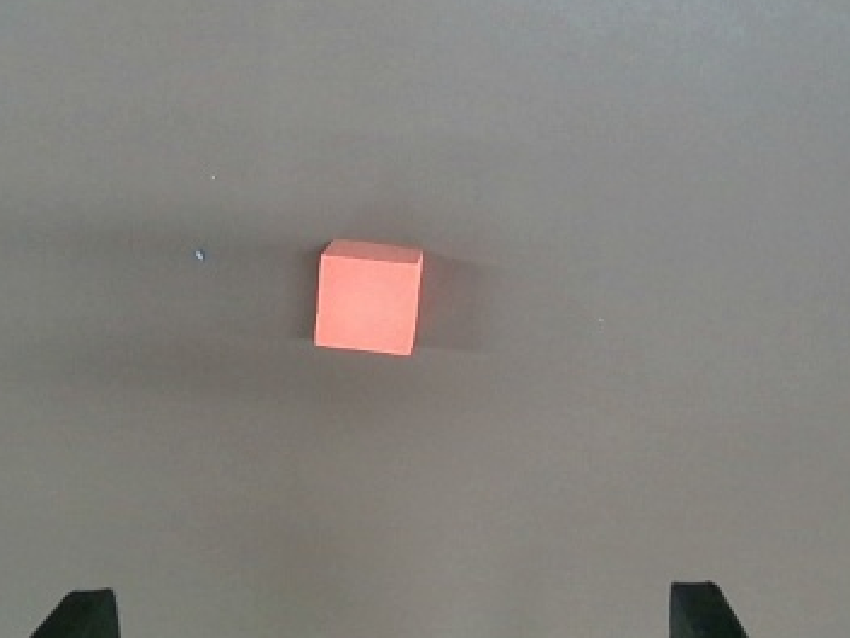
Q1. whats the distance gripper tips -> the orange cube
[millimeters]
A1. 432 millimetres

